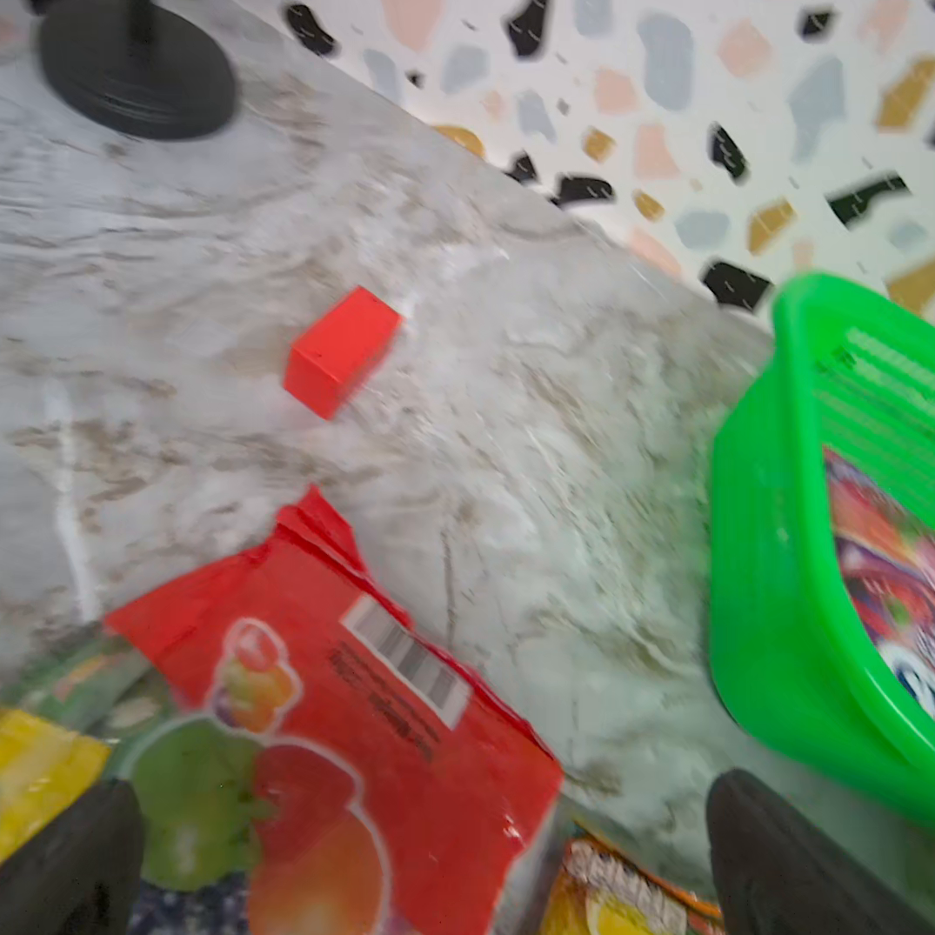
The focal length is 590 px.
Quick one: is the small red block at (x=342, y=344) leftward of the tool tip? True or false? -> True
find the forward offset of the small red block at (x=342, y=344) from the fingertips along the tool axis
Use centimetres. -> 20.1
